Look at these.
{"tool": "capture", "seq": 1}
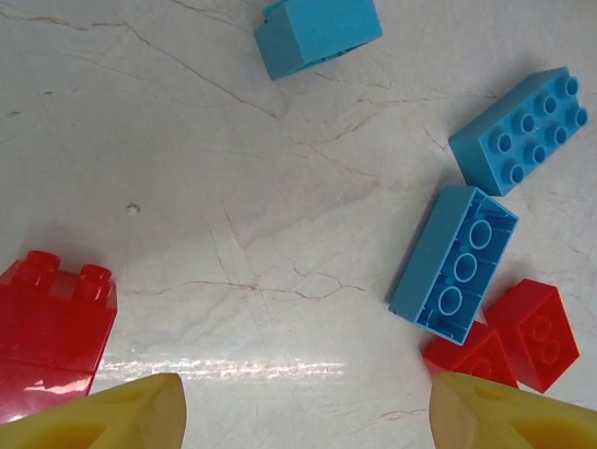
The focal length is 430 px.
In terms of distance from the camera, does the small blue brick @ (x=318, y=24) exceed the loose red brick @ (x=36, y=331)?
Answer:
yes
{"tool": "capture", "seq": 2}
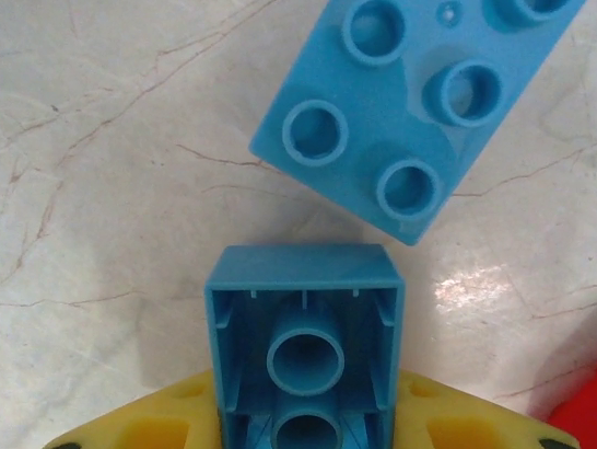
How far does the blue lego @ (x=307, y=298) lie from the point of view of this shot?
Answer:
about 3.0 inches
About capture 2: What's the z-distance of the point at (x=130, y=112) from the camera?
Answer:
about 3.3 inches
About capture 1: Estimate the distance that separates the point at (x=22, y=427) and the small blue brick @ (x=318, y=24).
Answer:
about 5.0 inches
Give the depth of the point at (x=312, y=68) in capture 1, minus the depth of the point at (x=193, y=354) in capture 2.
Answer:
2.9 inches
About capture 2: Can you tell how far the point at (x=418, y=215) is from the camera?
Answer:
about 2.5 inches
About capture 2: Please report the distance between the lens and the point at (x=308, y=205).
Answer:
about 3.5 inches
